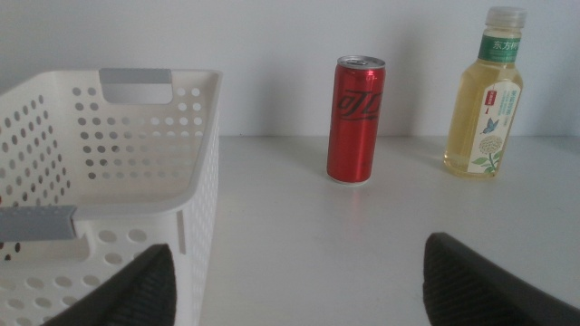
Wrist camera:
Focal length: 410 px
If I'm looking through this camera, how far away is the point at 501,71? I'd say 47 centimeters.
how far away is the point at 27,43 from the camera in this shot Approximately 56 centimeters.
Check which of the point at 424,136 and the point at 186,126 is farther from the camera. I'd go with the point at 424,136.
